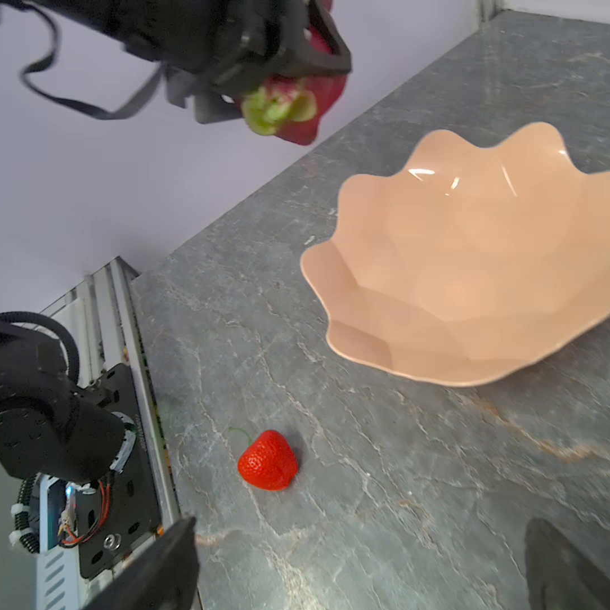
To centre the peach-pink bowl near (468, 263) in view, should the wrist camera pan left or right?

right

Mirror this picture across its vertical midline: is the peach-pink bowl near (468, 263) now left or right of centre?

left

